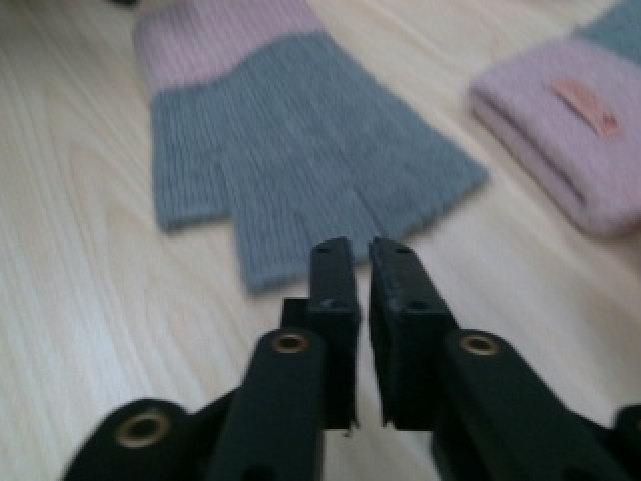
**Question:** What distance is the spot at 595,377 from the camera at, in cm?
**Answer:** 12.9 centimeters

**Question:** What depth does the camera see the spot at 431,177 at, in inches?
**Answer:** 6.4 inches

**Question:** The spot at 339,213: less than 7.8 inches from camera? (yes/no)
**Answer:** yes

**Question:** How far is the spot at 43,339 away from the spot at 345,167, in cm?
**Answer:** 12.3 centimeters

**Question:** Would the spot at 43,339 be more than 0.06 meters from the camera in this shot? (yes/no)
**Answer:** yes

